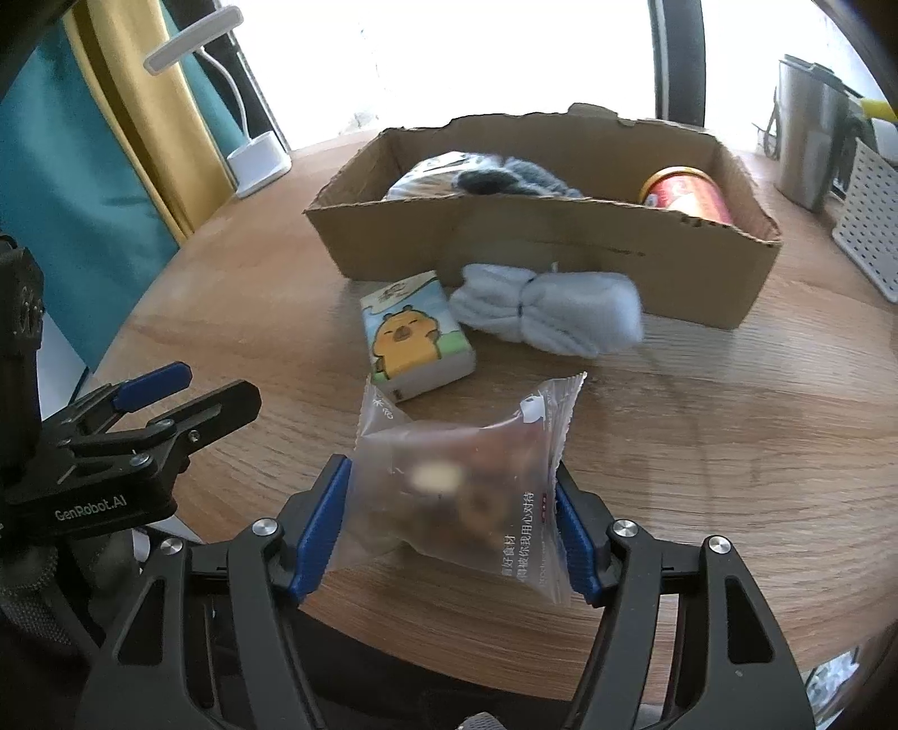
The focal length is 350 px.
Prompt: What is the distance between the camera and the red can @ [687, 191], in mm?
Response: 126mm

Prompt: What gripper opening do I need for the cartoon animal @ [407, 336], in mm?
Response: 34mm

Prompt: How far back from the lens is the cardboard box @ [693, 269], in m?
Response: 0.126m

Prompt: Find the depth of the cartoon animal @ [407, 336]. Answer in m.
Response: 0.162m

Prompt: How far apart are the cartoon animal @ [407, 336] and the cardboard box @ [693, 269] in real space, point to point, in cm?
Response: 14.2cm

